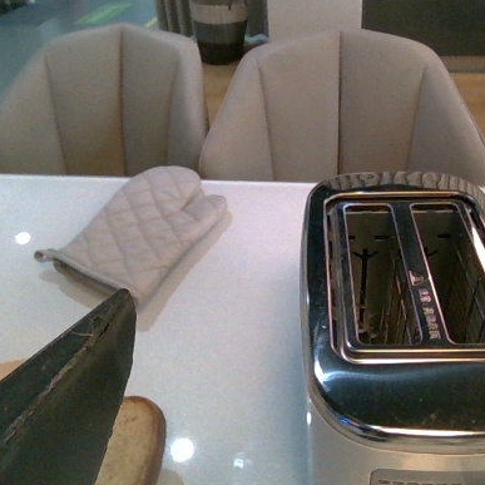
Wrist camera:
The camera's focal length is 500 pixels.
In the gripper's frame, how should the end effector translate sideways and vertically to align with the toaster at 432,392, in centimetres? The alignment correction needed for the toaster at 432,392 in the gripper's frame is 6.2 centimetres to the right and 14.7 centimetres down.
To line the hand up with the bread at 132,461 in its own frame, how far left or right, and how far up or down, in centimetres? To line the gripper up with the bread at 132,461 in its own frame, it should move 12.9 centimetres to the left and 27.7 centimetres down.
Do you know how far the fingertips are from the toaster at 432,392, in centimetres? From the fingertips, the distance to the toaster at 432,392 comes to 18.7 centimetres.
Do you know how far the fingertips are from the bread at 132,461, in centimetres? From the fingertips, the distance to the bread at 132,461 comes to 33.6 centimetres.
